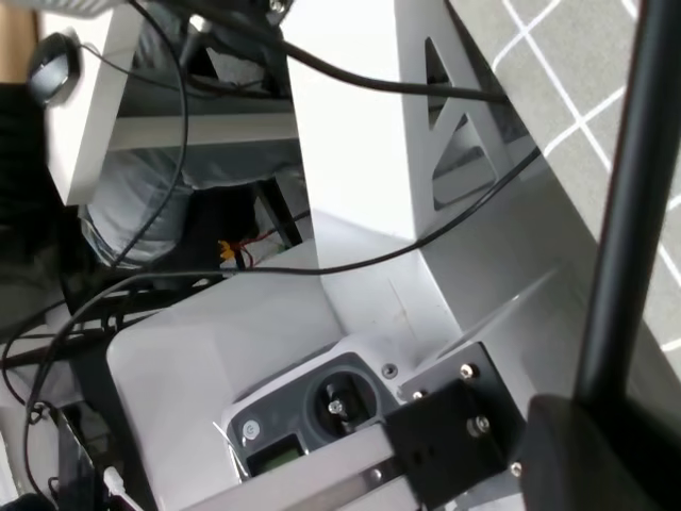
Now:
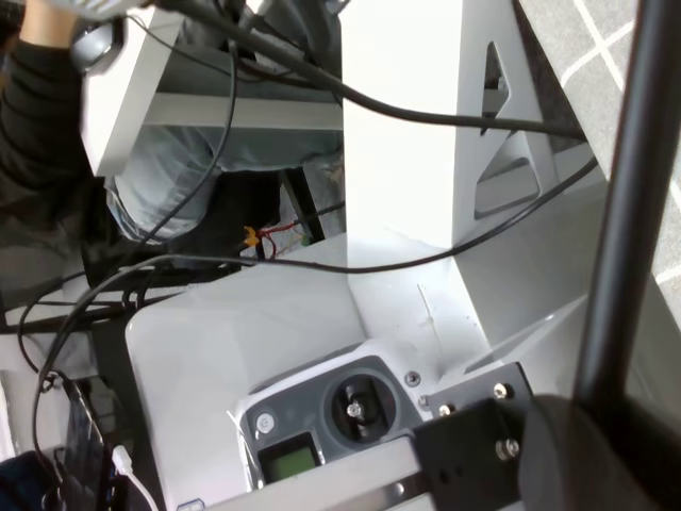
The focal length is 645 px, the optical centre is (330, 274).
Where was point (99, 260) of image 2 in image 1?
[80, 289]
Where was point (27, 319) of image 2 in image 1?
[9, 354]
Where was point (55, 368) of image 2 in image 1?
[41, 399]
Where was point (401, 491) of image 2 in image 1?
[379, 476]
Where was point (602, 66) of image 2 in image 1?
[527, 50]
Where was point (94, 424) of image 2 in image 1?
[83, 448]
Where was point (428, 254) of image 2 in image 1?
[394, 249]
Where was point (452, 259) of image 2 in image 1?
[419, 251]
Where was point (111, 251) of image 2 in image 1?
[91, 280]
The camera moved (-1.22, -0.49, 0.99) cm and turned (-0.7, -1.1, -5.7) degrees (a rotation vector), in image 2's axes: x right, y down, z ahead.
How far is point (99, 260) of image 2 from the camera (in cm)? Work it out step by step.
In image 1: (80, 289)
Lens distortion: small
Corrected for the turn = (80, 289) rotated by (0.7, 1.1, 5.7) degrees = (94, 257)
Parallax in x = 94 - 99 = -5 px, too small to triangulate
Estimated depth ≈ 112.0 cm
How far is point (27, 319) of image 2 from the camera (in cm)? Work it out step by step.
In image 1: (9, 354)
Lens distortion: small
Corrected for the turn = (9, 354) rotated by (0.7, 1.1, 5.7) degrees = (19, 314)
Parallax in x = 19 - 27 = -8 px, too small to triangulate
Estimated depth ≈ 66.5 cm
